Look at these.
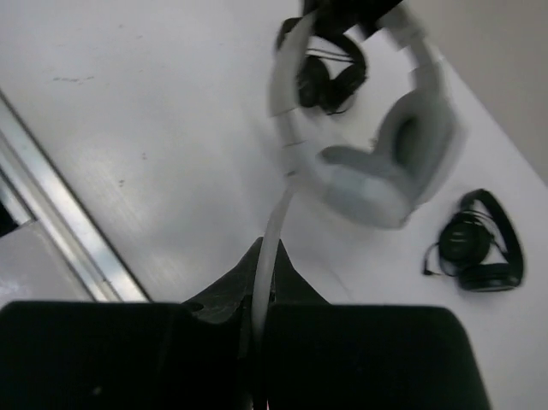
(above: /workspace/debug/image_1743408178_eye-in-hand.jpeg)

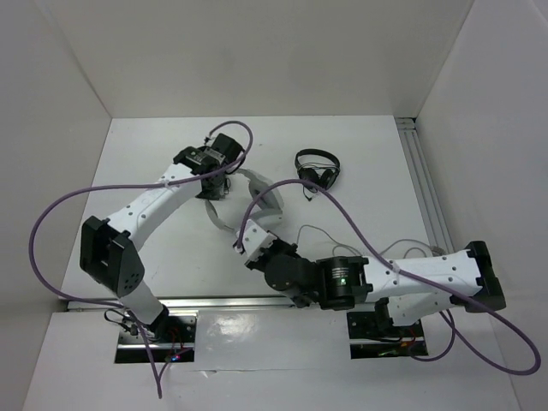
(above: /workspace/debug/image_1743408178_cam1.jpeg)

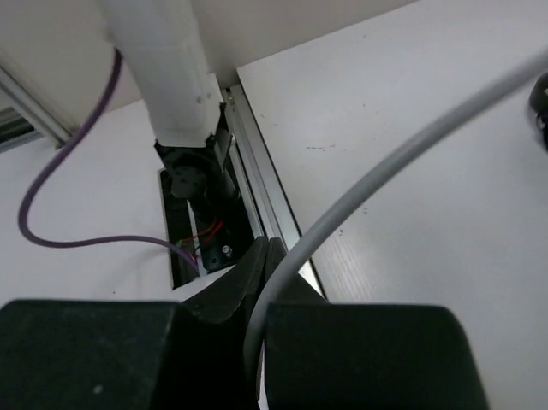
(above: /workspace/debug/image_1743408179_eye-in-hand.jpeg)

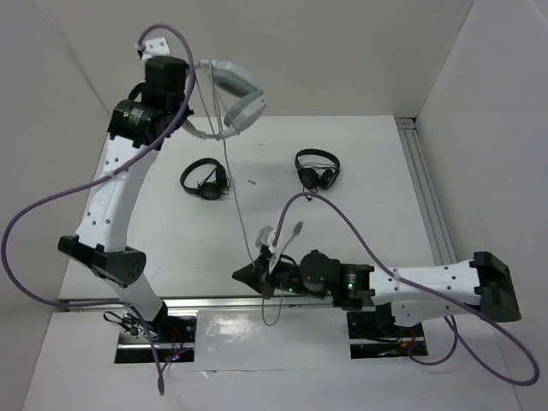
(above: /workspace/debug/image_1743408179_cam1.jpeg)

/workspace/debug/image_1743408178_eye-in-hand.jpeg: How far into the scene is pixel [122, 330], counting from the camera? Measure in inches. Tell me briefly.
1.3 in or so.
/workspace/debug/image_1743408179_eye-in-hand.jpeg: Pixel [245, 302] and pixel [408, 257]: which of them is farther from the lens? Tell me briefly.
Pixel [408, 257], I'd say.
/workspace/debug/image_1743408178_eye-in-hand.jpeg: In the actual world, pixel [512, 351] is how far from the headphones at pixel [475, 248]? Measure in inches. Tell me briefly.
They're about 7.2 in apart.
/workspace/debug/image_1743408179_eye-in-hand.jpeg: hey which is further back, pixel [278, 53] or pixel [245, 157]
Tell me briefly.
Pixel [278, 53] is the more distant one.
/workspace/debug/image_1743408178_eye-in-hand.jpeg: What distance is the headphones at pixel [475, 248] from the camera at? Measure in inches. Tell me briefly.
18.1 in or so.
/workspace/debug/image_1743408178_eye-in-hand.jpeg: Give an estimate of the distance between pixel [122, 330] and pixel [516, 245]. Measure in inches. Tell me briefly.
Approximately 25.9 in.
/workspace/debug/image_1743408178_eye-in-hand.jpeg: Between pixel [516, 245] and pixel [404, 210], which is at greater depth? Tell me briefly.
Pixel [516, 245], it's more distant.
